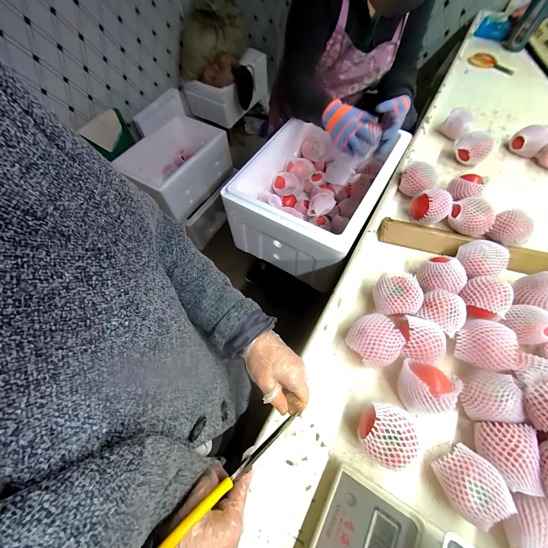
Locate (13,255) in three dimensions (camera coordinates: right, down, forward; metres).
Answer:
(-0.117, -0.008, 0.112)

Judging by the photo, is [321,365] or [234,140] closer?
[321,365]

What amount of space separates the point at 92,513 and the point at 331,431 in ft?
1.267

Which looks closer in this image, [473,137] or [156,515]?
[156,515]

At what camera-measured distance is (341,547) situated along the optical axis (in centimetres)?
32.0

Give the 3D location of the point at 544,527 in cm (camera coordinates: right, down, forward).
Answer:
(34.0, 32.0, 31.5)

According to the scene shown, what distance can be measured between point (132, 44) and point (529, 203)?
6.154 feet

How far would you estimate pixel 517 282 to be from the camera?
20.01 inches

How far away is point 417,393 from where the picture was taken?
385 millimetres

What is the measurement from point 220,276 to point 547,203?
84.7 centimetres

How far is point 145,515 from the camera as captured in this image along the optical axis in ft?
0.679

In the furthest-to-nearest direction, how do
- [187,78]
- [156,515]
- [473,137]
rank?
[187,78]
[473,137]
[156,515]

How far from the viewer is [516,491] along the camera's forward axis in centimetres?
34.2

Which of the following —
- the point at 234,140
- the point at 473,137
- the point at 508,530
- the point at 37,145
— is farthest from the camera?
the point at 234,140

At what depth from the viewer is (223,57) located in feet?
4.782

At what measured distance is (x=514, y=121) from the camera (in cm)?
78.3

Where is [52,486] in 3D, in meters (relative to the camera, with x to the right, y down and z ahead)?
(-0.100, 0.096, 0.113)

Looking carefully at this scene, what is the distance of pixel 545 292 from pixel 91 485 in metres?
0.686

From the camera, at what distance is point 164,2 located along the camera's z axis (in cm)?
133.7

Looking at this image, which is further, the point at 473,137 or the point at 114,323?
the point at 473,137

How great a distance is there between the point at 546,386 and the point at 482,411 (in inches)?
3.51

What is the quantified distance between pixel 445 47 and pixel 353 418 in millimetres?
1811

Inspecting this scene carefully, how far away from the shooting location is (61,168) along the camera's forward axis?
15.4 cm
